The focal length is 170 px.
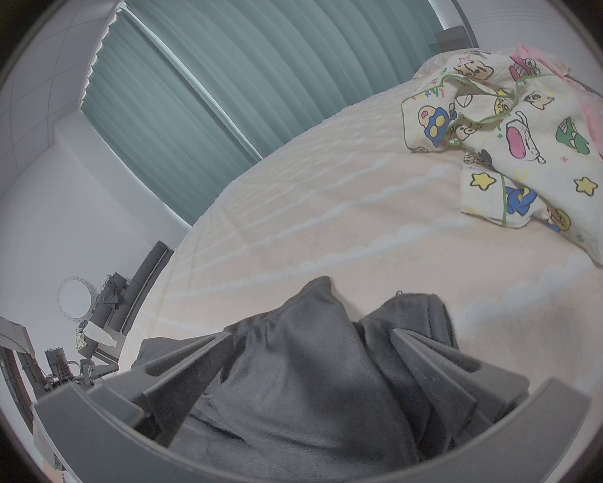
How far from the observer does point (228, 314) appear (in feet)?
0.717

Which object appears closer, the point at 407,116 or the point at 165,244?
the point at 407,116

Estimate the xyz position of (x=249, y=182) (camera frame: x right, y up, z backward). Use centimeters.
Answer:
(-24.4, 27.5, -77.9)

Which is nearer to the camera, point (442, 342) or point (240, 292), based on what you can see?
point (442, 342)

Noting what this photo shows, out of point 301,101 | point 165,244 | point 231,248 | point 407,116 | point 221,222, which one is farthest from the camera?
point 165,244

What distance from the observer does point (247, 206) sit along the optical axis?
19.83 inches

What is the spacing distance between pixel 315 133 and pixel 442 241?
0.811 meters

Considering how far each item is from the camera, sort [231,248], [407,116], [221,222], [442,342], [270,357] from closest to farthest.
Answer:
[442,342] < [270,357] < [407,116] < [231,248] < [221,222]

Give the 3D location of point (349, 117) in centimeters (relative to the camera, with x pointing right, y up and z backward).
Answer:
(19.1, 50.4, -60.1)

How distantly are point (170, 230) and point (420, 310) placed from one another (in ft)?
8.858

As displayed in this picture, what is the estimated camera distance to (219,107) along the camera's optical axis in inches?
46.35

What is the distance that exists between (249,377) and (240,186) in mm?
915

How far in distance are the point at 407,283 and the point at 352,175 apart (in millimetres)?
204

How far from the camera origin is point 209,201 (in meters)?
1.924

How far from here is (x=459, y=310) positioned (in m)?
0.079

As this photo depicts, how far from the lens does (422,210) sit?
14.3 cm

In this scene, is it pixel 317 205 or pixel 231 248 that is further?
pixel 231 248

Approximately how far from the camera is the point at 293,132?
131.3 cm

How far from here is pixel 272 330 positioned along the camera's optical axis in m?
0.138

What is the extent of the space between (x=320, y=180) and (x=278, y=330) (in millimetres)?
271

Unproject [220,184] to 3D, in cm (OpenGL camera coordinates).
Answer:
(-87.7, 62.0, -174.9)

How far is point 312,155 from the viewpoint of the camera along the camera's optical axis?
0.473m

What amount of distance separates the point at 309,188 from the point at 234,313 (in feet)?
0.812
